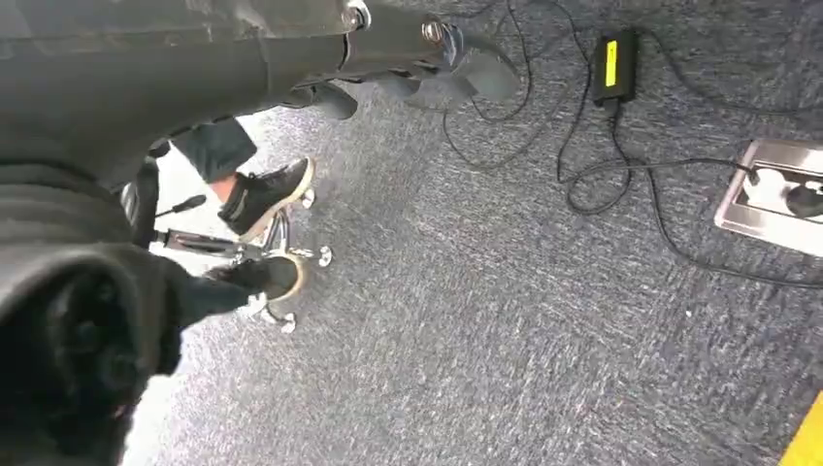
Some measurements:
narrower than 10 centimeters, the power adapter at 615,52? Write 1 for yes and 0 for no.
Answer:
1
